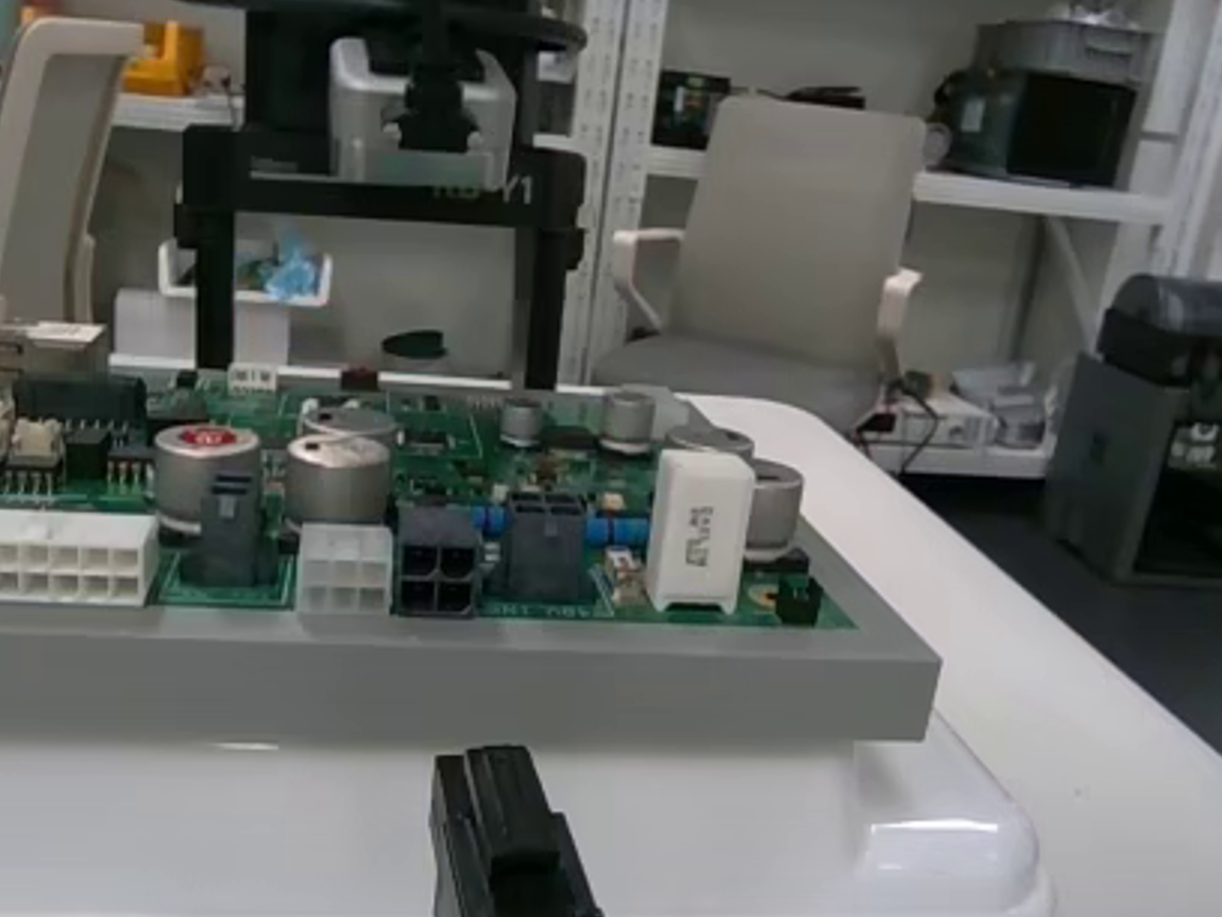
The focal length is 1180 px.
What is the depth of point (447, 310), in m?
2.74
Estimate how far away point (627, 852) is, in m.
0.19
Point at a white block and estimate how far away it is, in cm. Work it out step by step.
Pixel: (702, 513)
Opposite edges: (688, 605), (710, 453)
Apparent size = √((710 - 688)² + (605 - 453)²) = 154 px
Physical size ≈ 2.5 cm
Depth = focal length · physical size / apparent size = 1180 · 2.5 / 154 = 19.2 cm
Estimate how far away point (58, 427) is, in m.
0.25
